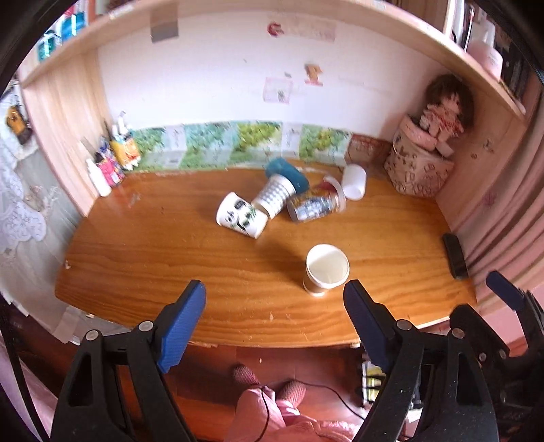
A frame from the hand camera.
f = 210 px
The overall length of the small white cup seen at 237,215 works out to 97mm.
The small white cup seen at 237,215 measures 60mm across.
The distance from the brown-sleeved white paper cup seen at 327,264 to the patterned bag seen at 416,171 is 433mm.
The distance between the lens and the patterned bag is 493mm.
